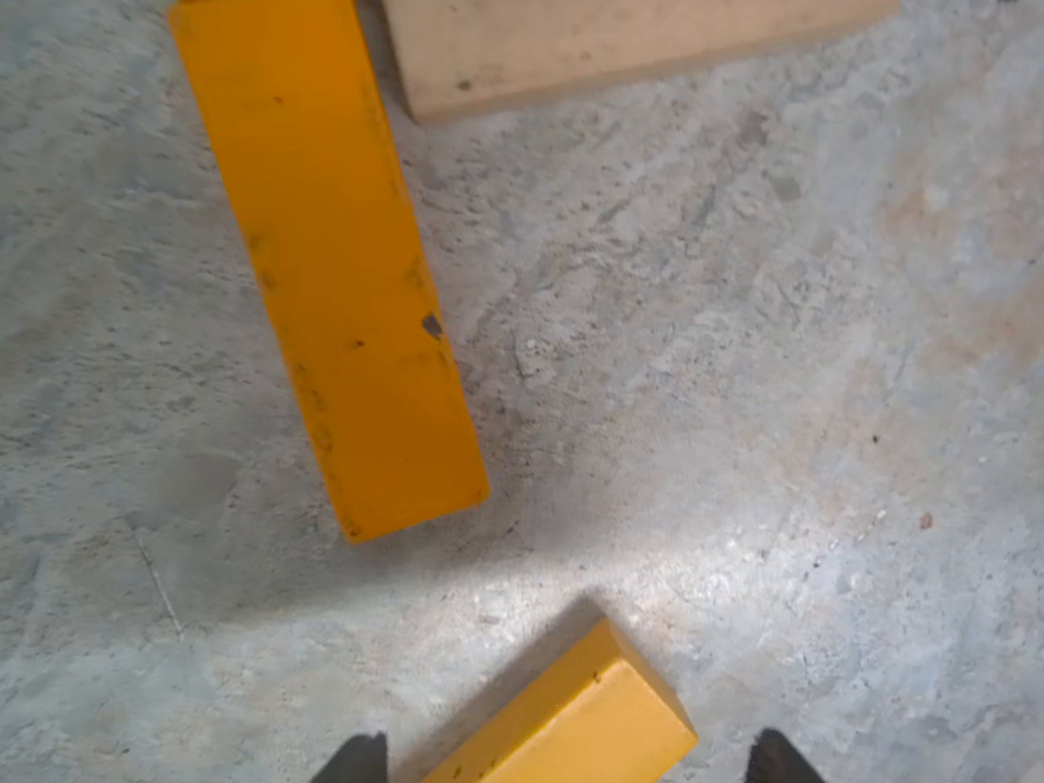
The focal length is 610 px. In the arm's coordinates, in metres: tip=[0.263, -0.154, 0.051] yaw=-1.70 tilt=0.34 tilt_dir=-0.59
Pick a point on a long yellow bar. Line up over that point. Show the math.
Long yellow bar: at (570, 753)
Going straight down, the gripper lands at: (538, 615)
Offset right in the image: about 0.006 m
Offset up in the image: about -0.021 m
Image right, in the arm's axes = (cos(yaw), sin(yaw)) = (cos(-1.70), sin(-1.70)) = (-0.129, -0.992)
Image up, in the arm's axes = (-sin(yaw), cos(yaw)) = (0.992, -0.129)
Move = offset right * image right + offset up * image up = 0.006 * (-0.129, -0.992) + (-0.021) * (0.992, -0.129) = (-0.022, -0.003) m
New position = tip + move = (0.263, -0.154) + (-0.022, -0.003) = (0.241, -0.157) m
Length of the move = sqrt((-0.022)^2 + (-0.003)^2) = 0.022 m
Lined up before the move (within 0.02 m)? 0.022 >= 0.02, so no
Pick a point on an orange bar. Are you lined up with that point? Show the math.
Orange bar: at (272, 43)
Going straight down, the gripper lands at: (538, 615)
Offset right in the image: about -0.043 m
Offset up in the image: about 0.102 m
Image right, in the arm's axes = (cos(yaw), sin(yaw)) = (cos(-1.70), sin(-1.70)) = (-0.129, -0.992)
Image up, in the arm's axes = (-sin(yaw), cos(yaw)) = (0.992, -0.129)
Move = offset right * image right + offset up * image up = -0.043 * (-0.129, -0.992) + 0.102 * (0.992, -0.129) = (0.107, 0.029) m
New position = tip + move = (0.263, -0.154) + (0.107, 0.029) = (0.370, -0.125) m
Length of the move = sqrt(0.107^2 + 0.029^2) = 0.111 m
Lined up (within 0.02 m)? 0.111 >= 0.02, so no
